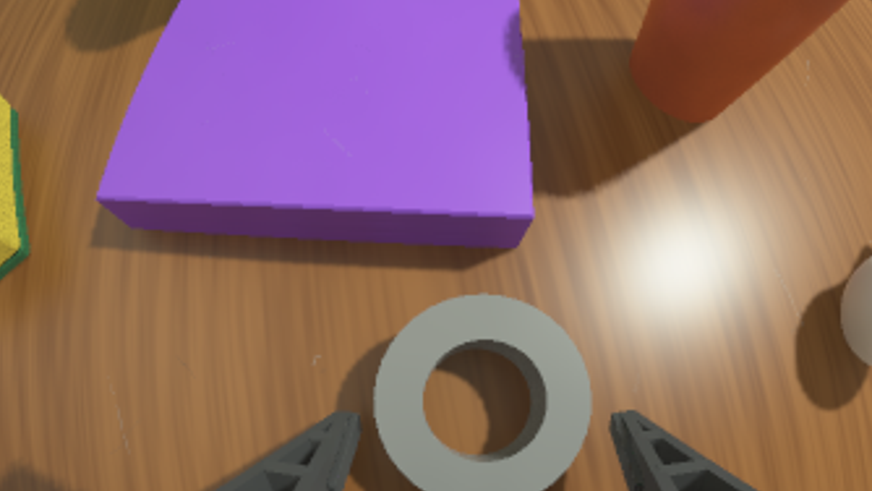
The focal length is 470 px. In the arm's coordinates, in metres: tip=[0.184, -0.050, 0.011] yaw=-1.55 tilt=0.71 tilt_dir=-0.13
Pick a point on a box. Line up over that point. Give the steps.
Box: at (332, 110)
Spot straight below the gripper: (478, 423)
Offset right in the image ≈ -0.048 m
Offset up in the image ≈ 0.087 m
Image right, in the arm's axes = (cos(yaw), sin(yaw)) = (cos(-1.55), sin(-1.55)) = (0.021, -1.000)
Image up, in the arm's axes = (-sin(yaw), cos(yaw)) = (1.000, 0.021)
Move = offset right × image right + offset up × image up = -0.048 × (0.021, -1.000) + 0.087 × (1.000, 0.021) = (0.086, 0.050) m
Goal = tip + move = (0.184, -0.050) + (0.086, 0.050) = (0.270, 0.000) m
Distance to move = √(0.086² + 0.050²) = 0.099 m
Lined up before moving (within 0.02 m)? 0.099 ≥ 0.02, so no
